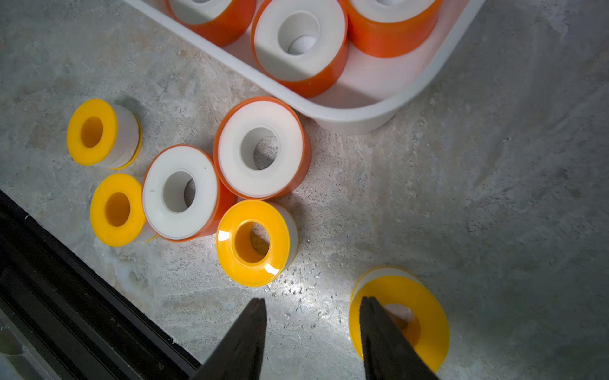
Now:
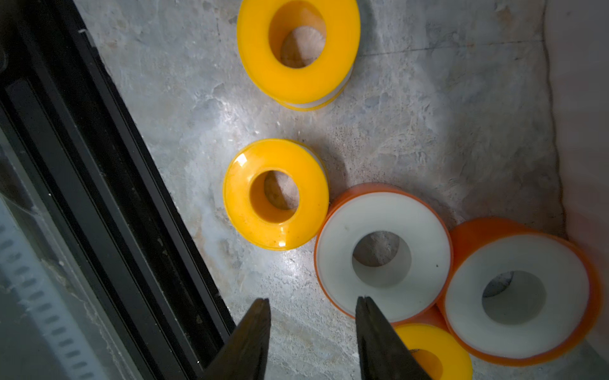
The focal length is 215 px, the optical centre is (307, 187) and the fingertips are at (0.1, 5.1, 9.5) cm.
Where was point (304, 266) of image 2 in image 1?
[180, 247]
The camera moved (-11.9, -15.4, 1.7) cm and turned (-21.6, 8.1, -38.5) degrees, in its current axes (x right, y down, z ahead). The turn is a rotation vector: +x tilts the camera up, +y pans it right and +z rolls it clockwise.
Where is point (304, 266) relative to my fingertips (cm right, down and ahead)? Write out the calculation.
Same point in image 1: (180, 247)
Lens distortion: small
With the camera's turn undone = (180, 247) rotated by (21.6, -8.1, 38.5) degrees = (146, 55)
Shift in y = 55 - 266 = -211 px
Pixels from centre = 55 - 187 = -132 px
Depth = (focal length * move down - pixels from centre * move ahead) / shift = (215 * (-15.4) - (-132) * 1.7) / (-211) = (-3311 - (-224.4)) / (-211) = -3086.6 / (-211) = 14.6 cm
Right of the camera ~ -0.3 cm
Down from the camera ~ 5.0 cm
Offset = (right, down, depth) - fingertips = (-0.3, 5.0, 14.6) - (0.1, 5.1, 9.5) = (-0.4, -0.1, 5.1) cm
Is that point where the fingertips would close? no
